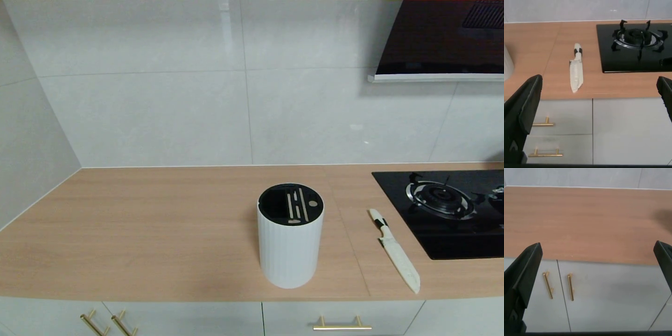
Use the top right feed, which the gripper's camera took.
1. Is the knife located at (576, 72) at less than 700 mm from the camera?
Yes.
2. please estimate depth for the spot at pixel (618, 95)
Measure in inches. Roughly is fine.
16 in.
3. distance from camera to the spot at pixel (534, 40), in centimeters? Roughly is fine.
63 cm.
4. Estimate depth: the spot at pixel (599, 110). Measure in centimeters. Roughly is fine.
48 cm.
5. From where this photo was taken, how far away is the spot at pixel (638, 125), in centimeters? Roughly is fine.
55 cm.
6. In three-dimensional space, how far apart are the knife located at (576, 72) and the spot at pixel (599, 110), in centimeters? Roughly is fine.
14 cm.
